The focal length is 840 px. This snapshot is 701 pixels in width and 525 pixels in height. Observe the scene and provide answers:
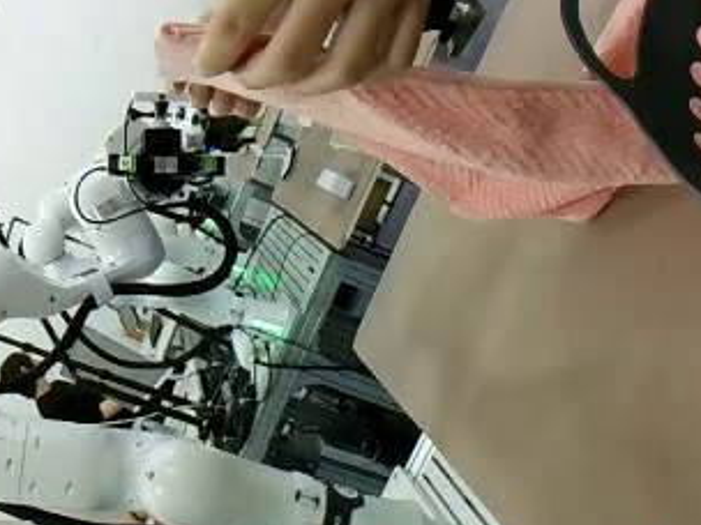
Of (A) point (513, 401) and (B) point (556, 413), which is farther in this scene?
(A) point (513, 401)

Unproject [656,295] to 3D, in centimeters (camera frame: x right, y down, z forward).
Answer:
(24.6, 2.4, 64.2)

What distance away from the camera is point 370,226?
6.504ft

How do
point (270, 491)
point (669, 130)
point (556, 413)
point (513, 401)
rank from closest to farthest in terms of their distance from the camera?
point (669, 130)
point (556, 413)
point (513, 401)
point (270, 491)

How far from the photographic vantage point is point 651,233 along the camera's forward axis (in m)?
0.680

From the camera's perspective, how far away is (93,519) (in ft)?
3.070

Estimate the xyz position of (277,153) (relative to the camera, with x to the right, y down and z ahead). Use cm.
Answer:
(-24.3, -37.1, 279.5)

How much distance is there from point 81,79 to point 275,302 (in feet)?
6.029

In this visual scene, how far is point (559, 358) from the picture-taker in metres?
0.734

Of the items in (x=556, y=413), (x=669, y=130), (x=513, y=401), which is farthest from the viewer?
(x=513, y=401)

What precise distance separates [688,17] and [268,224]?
2252 millimetres

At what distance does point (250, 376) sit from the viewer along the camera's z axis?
2.241m

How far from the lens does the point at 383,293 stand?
1.203 meters

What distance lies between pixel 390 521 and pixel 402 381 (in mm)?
210

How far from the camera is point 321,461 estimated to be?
2.578 metres

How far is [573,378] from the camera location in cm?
70.2

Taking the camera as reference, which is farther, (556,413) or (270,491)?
(270,491)

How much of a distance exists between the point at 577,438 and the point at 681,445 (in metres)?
0.123

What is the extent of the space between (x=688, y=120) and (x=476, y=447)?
0.494 metres

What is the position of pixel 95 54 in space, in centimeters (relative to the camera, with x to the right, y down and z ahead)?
(-110.4, -92.7, 346.8)

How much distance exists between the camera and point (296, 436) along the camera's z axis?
258.6cm

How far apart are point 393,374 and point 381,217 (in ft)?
3.209

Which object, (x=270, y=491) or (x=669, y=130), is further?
(x=270, y=491)
